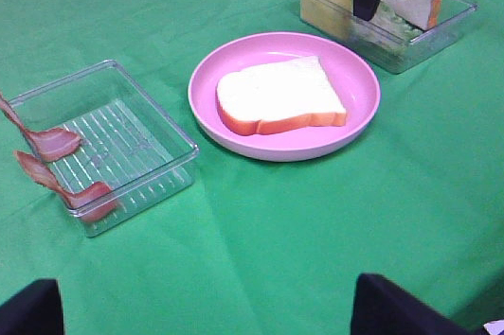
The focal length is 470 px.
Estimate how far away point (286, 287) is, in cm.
39.7
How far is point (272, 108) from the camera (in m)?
0.509
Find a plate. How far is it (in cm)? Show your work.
Location: (353, 79)
Edges: (189, 96), (379, 96)
Size in the image = 379 - 189 = 190 px
Actual size ≈ 20.6 cm
Distance = focal length * actual size / size in the image = 470 * 20.6 / 190 = 51.0 cm
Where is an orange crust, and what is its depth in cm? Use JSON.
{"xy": [317, 119], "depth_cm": 50.8}
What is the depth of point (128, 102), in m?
0.558
